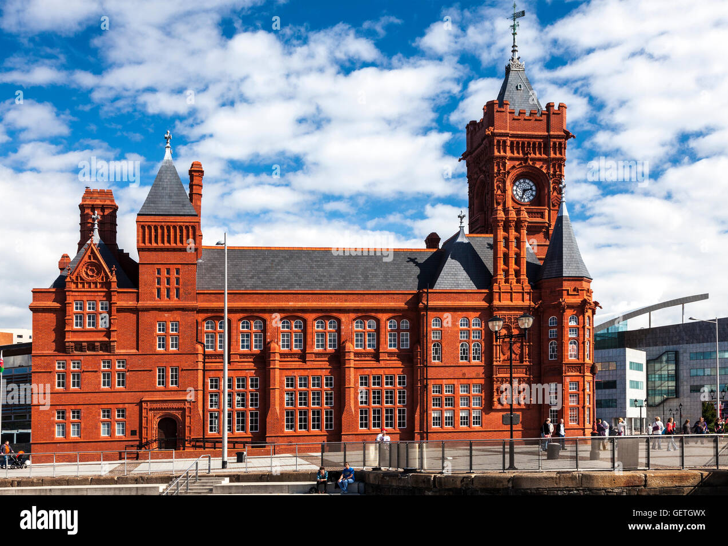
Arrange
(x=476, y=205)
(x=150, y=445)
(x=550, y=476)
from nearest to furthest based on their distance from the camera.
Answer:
(x=550, y=476), (x=150, y=445), (x=476, y=205)

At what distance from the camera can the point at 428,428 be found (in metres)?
55.5

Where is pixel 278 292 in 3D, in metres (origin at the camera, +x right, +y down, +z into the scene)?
(-6.09, 1.41, 55.55)

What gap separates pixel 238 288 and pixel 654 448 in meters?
33.8

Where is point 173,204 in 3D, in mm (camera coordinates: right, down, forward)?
(-13363, -4795, 54538)

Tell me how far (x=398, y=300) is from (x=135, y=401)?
64.5 feet

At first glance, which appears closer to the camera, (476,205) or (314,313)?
(314,313)

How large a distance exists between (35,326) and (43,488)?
20303 millimetres

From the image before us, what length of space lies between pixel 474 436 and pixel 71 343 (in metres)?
28.8

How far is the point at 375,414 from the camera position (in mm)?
56095

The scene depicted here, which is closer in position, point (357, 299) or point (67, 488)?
point (67, 488)

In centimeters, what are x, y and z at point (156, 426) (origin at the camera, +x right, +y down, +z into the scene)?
(-1400, 1033, 5229)

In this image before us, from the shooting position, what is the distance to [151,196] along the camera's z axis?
54.6 meters

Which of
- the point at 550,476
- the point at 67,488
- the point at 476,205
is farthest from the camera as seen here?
the point at 476,205

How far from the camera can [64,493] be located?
34.9m

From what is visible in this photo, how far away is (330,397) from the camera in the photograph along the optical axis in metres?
55.9

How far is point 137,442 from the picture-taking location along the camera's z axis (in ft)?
170

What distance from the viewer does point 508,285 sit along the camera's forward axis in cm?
5761

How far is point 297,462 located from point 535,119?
125ft

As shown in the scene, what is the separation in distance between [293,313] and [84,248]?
597 inches

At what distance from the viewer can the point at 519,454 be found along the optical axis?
95.8ft

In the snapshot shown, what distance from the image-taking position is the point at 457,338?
56606 mm
